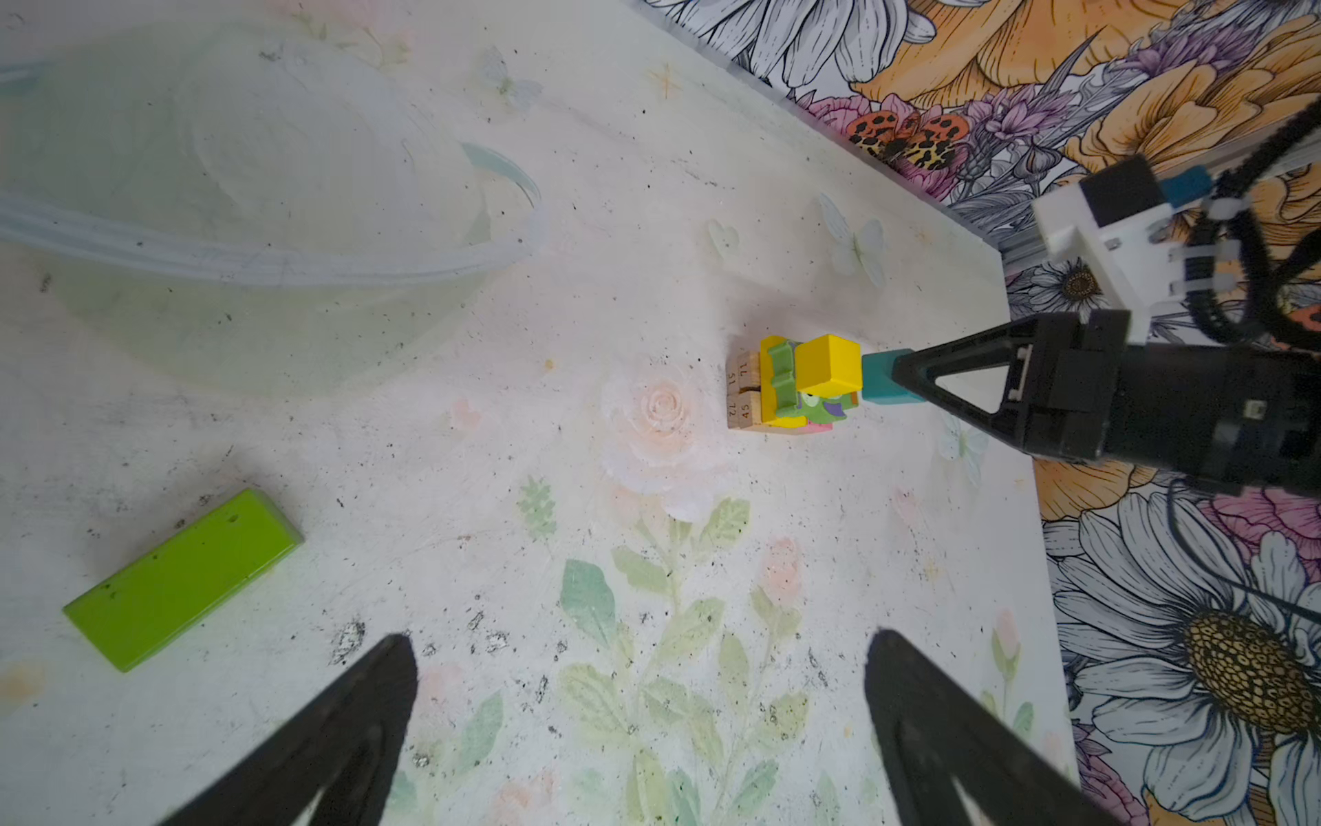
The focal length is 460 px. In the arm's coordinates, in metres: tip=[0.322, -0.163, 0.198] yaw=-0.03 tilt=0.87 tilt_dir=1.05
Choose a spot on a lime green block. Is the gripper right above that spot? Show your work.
Lime green block: at (183, 579)
Going straight down, the gripper lands at: (469, 586)
Gap right in the image ≈ -0.109 m
Gap up in the image ≈ 0.010 m
Image right, in the arm's axes = (cos(yaw), sin(yaw)) = (cos(-0.03), sin(-0.03)) = (1.000, -0.030)
Image up, in the arm's axes = (-sin(yaw), cos(yaw)) = (0.030, 1.000)
Move = gap right × image right + gap up × image up = -0.109 × (1.000, -0.030) + 0.010 × (0.030, 1.000) = (-0.109, 0.013) m
New position = tip + move = (0.322, -0.163) + (-0.109, 0.013) = (0.213, -0.150) m
Distance to move = √((-0.109)² + 0.013²) = 0.110 m
Lined up (within 0.02 m)? 0.110 ≥ 0.02, so no
